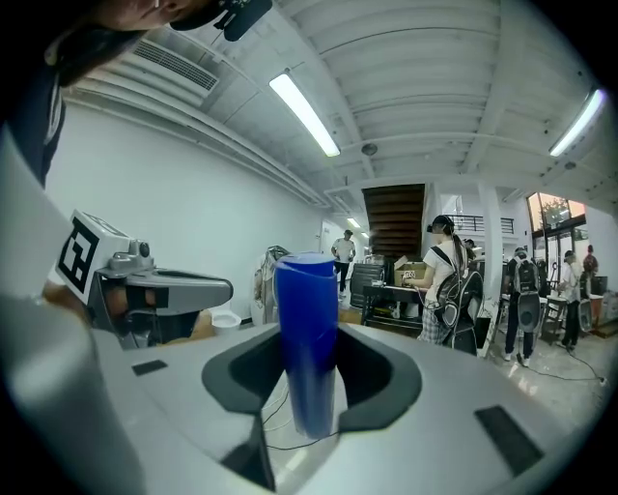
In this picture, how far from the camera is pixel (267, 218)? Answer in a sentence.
From where the picture was taken, pixel (267, 218) is about 8.6 feet away.
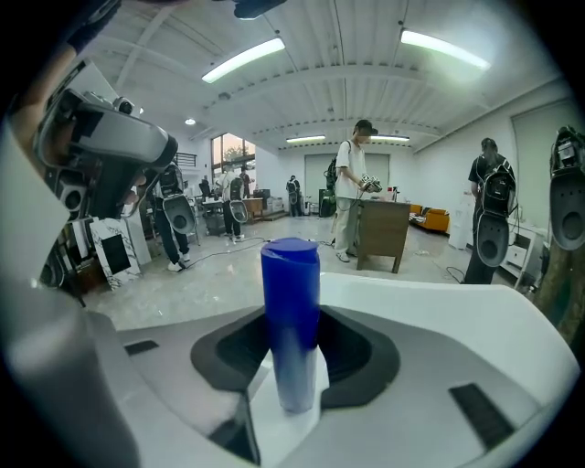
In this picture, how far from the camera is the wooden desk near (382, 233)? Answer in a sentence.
From where the picture was taken, the wooden desk near (382, 233) is about 4.1 feet away.
